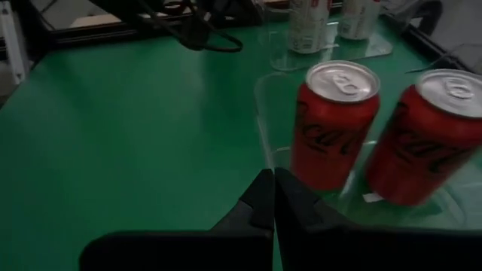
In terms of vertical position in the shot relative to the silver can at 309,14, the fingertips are further down.
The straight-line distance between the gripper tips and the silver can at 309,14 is 38.7 centimetres.
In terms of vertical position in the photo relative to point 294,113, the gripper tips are further down.
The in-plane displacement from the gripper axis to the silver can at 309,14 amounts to 9.8 centimetres to the right and 10.4 centimetres up.
